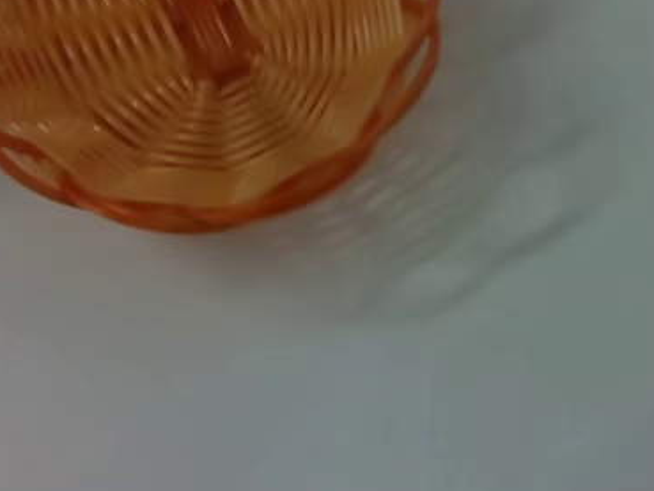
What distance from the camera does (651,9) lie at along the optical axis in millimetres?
275

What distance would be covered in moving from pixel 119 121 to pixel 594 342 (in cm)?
12.5

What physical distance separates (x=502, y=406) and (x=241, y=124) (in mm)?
92

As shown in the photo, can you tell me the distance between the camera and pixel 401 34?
0.793ft

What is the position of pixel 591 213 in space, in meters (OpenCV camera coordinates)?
(0.064, -0.008, 0.257)

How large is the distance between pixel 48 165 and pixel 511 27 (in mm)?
120

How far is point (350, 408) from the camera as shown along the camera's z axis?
0.811 feet

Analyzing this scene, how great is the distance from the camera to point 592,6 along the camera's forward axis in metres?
0.28

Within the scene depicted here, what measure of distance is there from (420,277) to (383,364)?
2.3cm

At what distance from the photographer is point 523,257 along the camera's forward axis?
0.26 meters

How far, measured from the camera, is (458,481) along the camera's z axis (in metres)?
0.24

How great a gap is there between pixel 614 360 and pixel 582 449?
22 millimetres

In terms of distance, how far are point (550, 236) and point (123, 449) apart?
111 millimetres

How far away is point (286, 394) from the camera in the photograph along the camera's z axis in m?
0.25

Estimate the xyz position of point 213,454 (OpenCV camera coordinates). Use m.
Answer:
(-0.025, 0.047, 0.248)

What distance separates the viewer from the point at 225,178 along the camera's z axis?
0.839 feet

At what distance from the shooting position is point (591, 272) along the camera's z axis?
0.826ft

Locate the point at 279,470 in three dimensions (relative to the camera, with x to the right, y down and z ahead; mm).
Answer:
(-11, 51, 244)
